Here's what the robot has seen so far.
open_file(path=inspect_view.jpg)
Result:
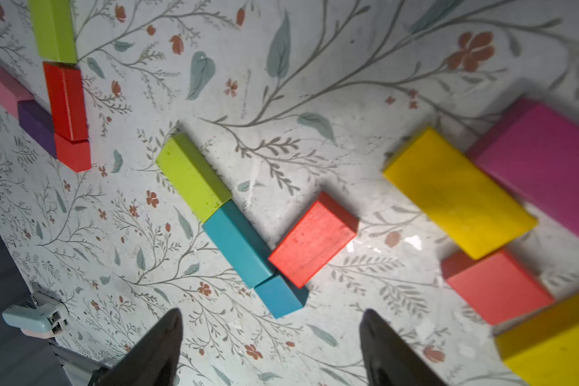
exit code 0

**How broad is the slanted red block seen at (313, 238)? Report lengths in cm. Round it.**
That'd be about 3 cm.

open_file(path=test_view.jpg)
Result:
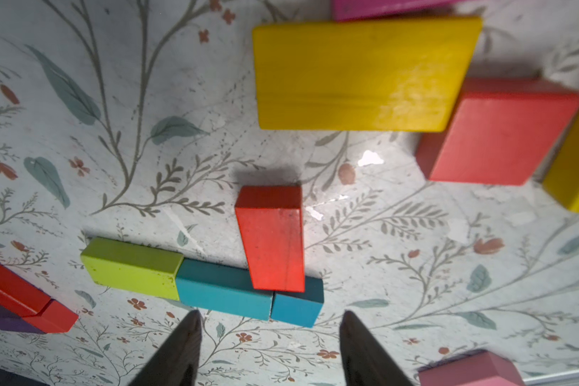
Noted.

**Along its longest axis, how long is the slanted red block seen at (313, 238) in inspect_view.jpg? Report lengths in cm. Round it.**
About 6 cm.

